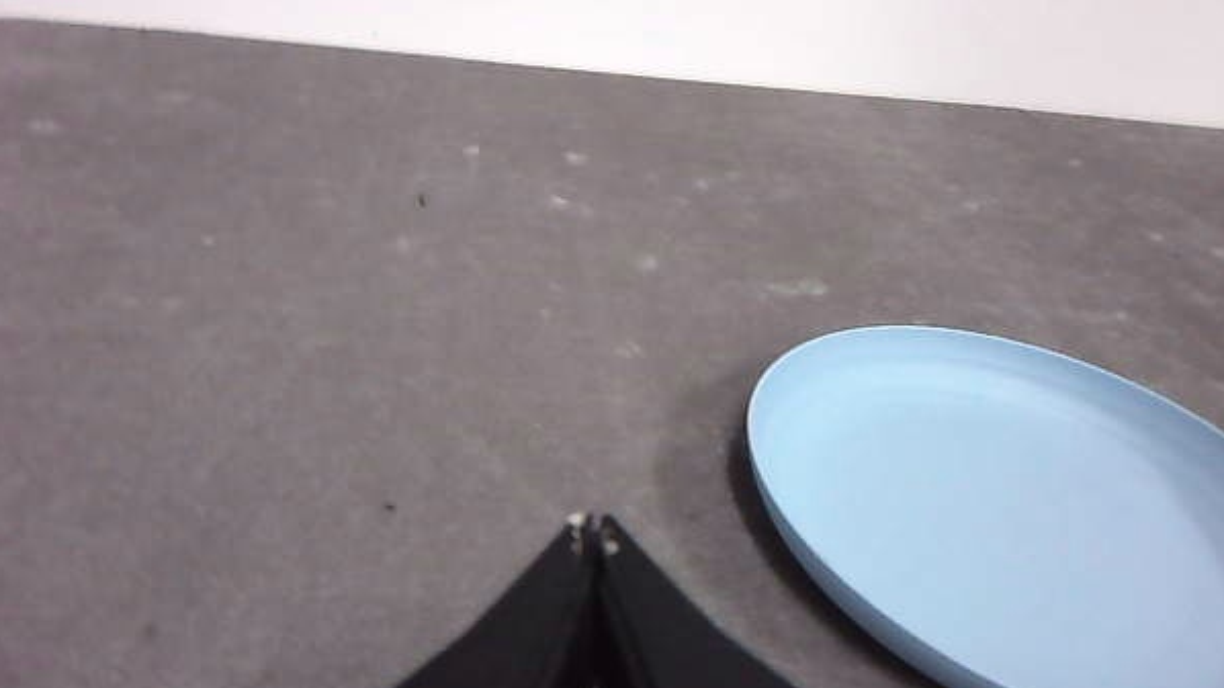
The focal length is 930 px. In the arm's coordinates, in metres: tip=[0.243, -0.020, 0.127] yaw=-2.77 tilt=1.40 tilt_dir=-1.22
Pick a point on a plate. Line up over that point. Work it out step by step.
Plate: pixel (1012, 510)
Spot straight below the gripper: below the picture
Gap right in the picture ≈ 0.163 m
Gap up in the picture ≈ 0.170 m
Picture right, in the arm's axes = (cos(yaw), sin(yaw)) = (cos(-2.77), sin(-2.77)) = (-0.932, -0.363)
Picture up, in the arm's axes = (-sin(yaw), cos(yaw)) = (0.363, -0.932)
Move = gap right × picture right + gap up × picture up = 0.163 × (-0.932, -0.363) + 0.170 × (0.363, -0.932) = (-0.090, -0.218) m
New position = tip + move = (0.243, -0.020) + (-0.090, -0.218) = (0.153, -0.238) m
Distance to move = √((-0.090)² + (-0.218)²) = 0.236 m
Lined up before moving (within 0.02 m)? 0.236 ≥ 0.02, so no
